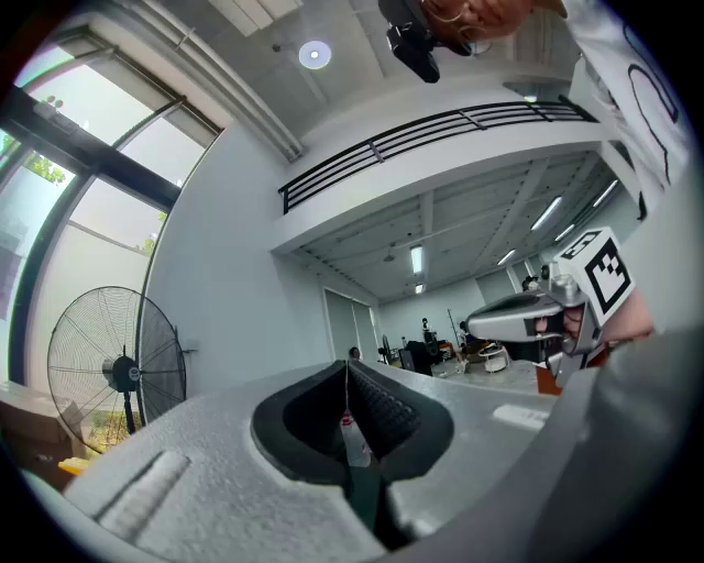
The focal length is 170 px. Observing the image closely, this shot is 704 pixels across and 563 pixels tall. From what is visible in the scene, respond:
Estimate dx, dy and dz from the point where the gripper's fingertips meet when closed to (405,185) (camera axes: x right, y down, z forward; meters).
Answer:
(0.516, -0.940, 1.299)

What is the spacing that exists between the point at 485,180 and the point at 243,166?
131.17 inches

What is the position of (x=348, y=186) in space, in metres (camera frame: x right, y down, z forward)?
(-0.020, -1.018, 1.689)

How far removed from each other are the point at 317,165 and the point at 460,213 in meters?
2.39

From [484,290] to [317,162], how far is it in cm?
627.0

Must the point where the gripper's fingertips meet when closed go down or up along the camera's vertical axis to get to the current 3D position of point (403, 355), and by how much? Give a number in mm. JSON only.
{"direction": "down", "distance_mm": 1450}

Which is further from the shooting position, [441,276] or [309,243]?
[441,276]

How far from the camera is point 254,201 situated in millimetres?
1909

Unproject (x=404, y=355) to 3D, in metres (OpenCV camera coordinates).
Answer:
(1.040, 1.481, 2.931)

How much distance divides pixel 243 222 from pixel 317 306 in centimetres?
158.7

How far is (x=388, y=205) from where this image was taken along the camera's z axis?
5.329 feet

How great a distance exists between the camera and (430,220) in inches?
83.21

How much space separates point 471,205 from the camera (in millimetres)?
2133

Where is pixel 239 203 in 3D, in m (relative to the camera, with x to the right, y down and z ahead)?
(-1.307, -0.885, 1.654)

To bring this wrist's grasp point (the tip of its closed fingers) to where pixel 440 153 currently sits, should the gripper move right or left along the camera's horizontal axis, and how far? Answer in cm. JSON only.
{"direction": "right", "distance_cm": 90.1}

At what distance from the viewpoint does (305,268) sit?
2617 millimetres

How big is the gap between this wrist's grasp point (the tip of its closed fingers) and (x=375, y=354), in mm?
5247

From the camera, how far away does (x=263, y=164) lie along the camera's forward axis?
227.2 cm

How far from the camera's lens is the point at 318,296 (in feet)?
8.92

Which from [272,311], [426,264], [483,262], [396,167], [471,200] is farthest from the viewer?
[483,262]

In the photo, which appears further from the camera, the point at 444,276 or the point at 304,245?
the point at 444,276

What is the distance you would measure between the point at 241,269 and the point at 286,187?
5.632ft

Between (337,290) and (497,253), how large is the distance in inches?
193.21

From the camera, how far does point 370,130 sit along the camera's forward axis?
2244mm

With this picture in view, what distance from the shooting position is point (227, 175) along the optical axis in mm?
1527

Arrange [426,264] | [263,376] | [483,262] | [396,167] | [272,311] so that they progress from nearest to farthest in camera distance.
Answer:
[263,376]
[396,167]
[272,311]
[426,264]
[483,262]
